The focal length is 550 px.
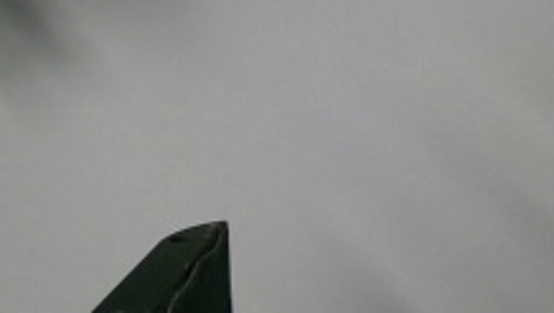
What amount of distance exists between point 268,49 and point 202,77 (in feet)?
0.104

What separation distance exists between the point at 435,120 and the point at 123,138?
5.16 inches

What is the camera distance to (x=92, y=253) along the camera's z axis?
8.33 inches

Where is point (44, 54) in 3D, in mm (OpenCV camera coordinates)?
(-116, -50, 305)

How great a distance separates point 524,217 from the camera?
16.3cm

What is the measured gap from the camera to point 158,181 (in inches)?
8.80

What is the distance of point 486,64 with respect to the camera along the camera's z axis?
0.207 metres

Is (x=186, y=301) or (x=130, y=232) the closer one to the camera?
(x=186, y=301)

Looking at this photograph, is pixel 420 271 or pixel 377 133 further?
pixel 377 133

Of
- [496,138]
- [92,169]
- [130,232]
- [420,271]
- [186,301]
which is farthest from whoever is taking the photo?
[92,169]

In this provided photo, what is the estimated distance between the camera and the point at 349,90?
22.1 centimetres

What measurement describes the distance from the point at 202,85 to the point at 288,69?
0.039m

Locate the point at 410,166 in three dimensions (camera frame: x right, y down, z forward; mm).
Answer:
(47, 4, 189)

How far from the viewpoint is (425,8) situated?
238 mm

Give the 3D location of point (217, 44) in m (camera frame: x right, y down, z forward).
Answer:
(-0.026, -0.050, 0.266)

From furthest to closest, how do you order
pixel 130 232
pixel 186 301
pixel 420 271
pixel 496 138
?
pixel 130 232 → pixel 496 138 → pixel 420 271 → pixel 186 301

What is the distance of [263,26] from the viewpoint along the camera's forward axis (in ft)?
0.867

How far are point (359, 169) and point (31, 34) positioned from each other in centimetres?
21.2

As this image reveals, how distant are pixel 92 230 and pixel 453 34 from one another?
6.34 inches

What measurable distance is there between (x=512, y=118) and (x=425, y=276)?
6.8 centimetres

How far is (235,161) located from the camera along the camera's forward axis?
21.8cm

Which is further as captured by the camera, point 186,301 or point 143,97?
point 143,97

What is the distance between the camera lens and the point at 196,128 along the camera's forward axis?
0.236m
